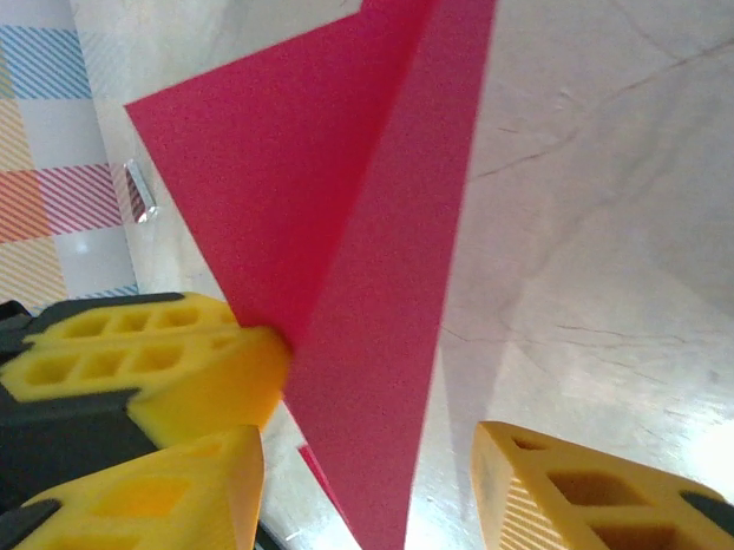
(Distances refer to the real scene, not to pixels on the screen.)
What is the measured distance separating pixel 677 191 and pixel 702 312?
0.027 m

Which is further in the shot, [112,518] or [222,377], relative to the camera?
[222,377]

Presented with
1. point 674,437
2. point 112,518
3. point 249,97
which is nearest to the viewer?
point 112,518

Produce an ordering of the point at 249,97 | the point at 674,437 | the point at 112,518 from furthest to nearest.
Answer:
the point at 674,437 > the point at 249,97 > the point at 112,518

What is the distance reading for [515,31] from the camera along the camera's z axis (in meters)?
0.123

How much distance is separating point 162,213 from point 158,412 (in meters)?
0.374

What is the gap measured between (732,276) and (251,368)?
0.353ft

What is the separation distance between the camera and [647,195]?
107 millimetres

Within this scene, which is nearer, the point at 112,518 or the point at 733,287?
the point at 112,518

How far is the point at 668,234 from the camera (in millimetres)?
105

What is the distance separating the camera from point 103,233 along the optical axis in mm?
635

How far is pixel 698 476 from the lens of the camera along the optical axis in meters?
0.113

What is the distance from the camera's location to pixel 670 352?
0.364 feet

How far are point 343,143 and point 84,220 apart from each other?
649 millimetres

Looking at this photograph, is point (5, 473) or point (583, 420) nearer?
point (5, 473)

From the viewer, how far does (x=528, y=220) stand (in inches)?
5.22

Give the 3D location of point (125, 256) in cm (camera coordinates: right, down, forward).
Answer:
(-34.6, -2.6, 65.4)

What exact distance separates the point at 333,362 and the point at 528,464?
5.9 cm

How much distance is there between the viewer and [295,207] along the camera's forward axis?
0.102 meters

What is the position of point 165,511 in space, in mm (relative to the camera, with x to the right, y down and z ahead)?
(-32, 38, 73)

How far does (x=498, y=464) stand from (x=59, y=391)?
91 millimetres

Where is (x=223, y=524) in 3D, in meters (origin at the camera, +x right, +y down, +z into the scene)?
(-0.022, 0.039, 0.071)

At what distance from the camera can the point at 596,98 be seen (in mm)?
111
